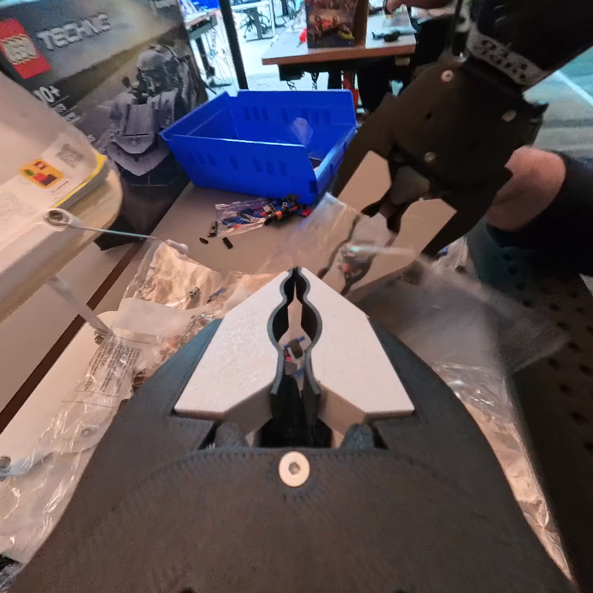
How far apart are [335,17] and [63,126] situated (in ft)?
5.228

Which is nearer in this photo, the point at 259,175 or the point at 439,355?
the point at 439,355

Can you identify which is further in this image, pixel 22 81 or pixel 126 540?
pixel 22 81

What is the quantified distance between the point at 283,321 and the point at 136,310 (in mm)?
269

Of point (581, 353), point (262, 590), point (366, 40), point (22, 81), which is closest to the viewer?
point (262, 590)

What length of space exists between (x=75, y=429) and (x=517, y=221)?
1.498 feet

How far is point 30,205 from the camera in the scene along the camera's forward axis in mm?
160

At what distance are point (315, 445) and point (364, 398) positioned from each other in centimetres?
18.7

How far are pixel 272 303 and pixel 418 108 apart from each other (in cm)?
14.6

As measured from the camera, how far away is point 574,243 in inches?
9.12

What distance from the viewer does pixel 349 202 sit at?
166mm

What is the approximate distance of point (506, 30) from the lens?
0.307ft

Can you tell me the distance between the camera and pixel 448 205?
0.154m

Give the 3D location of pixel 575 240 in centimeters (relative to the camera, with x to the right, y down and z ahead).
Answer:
(25.8, -5.1, 22.9)

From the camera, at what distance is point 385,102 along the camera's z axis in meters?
0.153

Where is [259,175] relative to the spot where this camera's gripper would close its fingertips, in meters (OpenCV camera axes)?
(-0.061, -0.187, 0.265)

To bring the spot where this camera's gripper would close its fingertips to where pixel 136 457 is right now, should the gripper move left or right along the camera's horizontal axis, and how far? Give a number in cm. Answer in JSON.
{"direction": "left", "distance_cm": 3.5}

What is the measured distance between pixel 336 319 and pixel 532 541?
67mm

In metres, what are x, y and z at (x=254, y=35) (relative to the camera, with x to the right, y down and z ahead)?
(-0.756, -4.755, 4.530)

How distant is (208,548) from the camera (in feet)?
0.131

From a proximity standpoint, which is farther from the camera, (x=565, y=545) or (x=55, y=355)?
(x=55, y=355)

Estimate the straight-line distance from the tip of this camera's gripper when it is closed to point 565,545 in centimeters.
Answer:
25.4

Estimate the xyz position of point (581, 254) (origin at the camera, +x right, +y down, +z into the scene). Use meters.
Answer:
(0.274, -0.041, 0.239)

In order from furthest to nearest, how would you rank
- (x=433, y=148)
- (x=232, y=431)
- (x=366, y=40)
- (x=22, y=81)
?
(x=366, y=40) → (x=22, y=81) → (x=433, y=148) → (x=232, y=431)

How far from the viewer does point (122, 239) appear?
1.371 ft

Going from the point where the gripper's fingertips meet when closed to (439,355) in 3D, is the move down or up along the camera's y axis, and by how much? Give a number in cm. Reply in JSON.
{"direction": "down", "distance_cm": 7.6}

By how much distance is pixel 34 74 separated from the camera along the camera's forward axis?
0.269 meters
